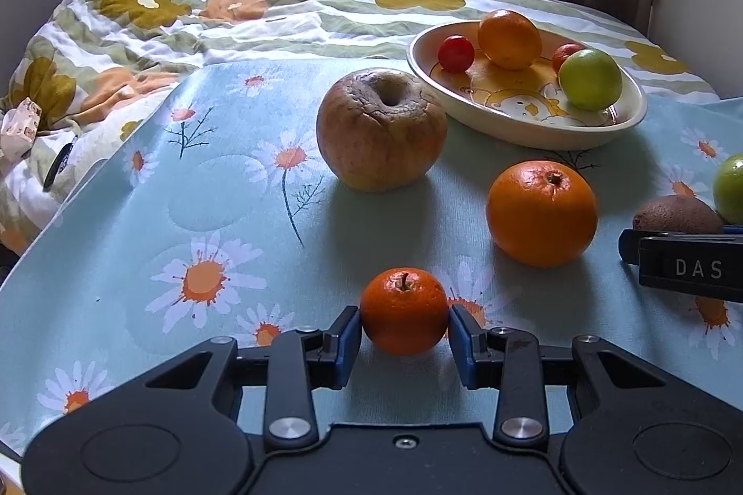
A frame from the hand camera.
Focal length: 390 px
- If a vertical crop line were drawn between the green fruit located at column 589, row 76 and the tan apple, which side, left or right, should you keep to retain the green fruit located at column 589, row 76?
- Right.
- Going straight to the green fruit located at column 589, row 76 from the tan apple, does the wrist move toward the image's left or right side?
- Right.
